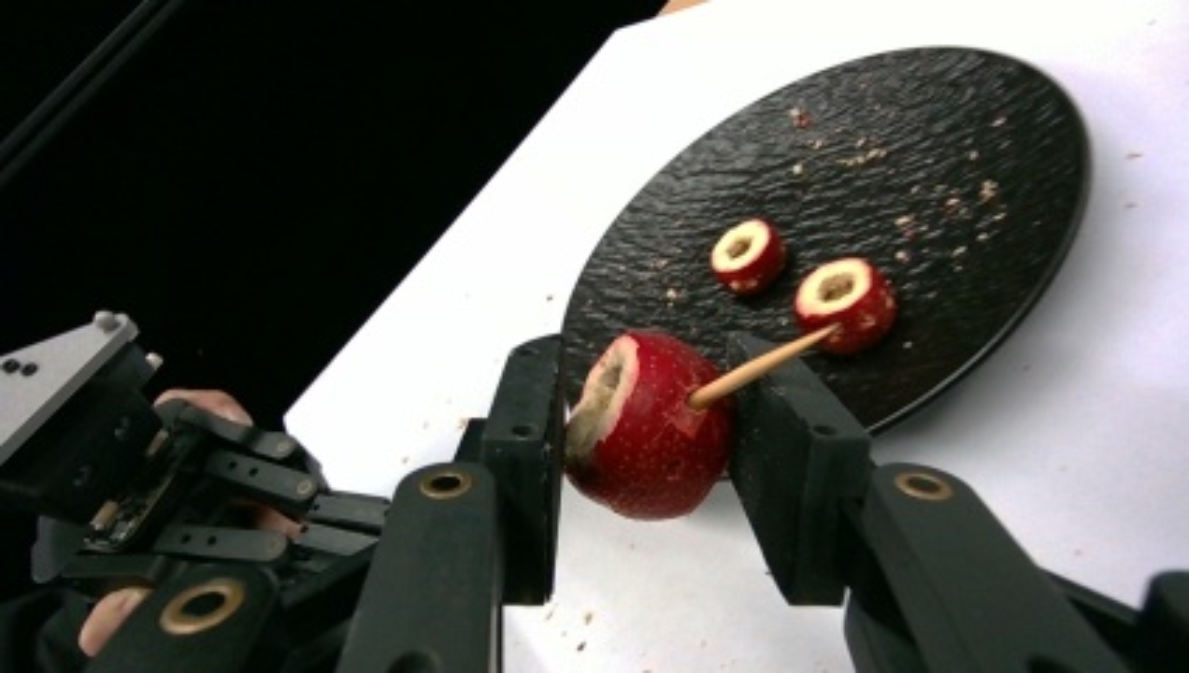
the fruit at pixel (646, 441), width Answer: approx. 2.4 centimeters
which one is more distant the dark round plate or the fruit at pixel (646, 441) Answer: the dark round plate
Depth to the thin wooden skewer, please. Answer: approx. 8.8 centimeters
